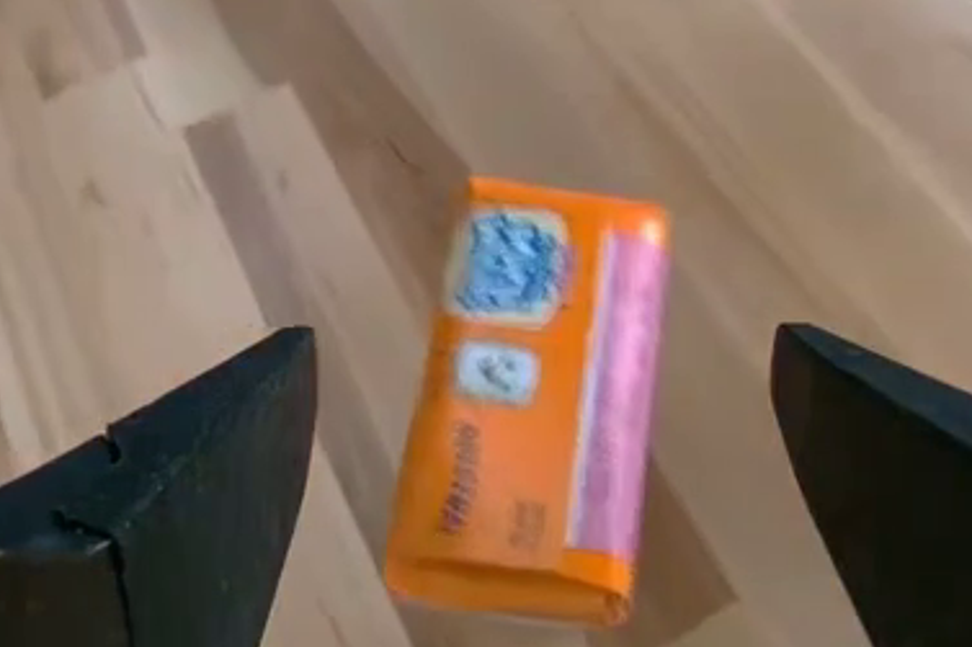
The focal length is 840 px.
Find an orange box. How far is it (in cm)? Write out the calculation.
Pixel: (524, 460)
Edge pixels: (503, 611), (569, 193)
Apparent span = sqrt((569 - 503)**2 + (611 - 193)**2) = 423 px
Physical span ~ 7.2 cm
Depth = focal length * physical span / apparent span = 840 * 7.2 / 423 = 14.3 cm
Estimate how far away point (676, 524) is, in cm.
24.7
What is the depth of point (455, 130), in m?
0.311
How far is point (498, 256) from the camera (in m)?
0.150
